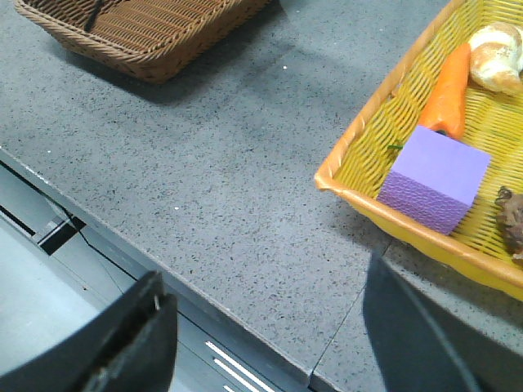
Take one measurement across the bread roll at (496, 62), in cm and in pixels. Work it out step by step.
Actual size ≈ 7.6 cm
Edges: (496, 22), (496, 91)
Size in the image = 91 − 22 = 69 px
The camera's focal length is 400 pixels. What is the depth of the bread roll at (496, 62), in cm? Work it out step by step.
Distance = focal length × actual size ÷ size in the image = 400 × 7.6 ÷ 69 = 44.1 cm
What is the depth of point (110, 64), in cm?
47.1
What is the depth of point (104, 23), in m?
0.56
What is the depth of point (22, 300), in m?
1.21
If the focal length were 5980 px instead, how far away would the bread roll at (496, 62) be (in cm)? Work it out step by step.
Distance = focal length × actual size ÷ size in the image = 5980 × 7.6 ÷ 69 = 658.7 cm
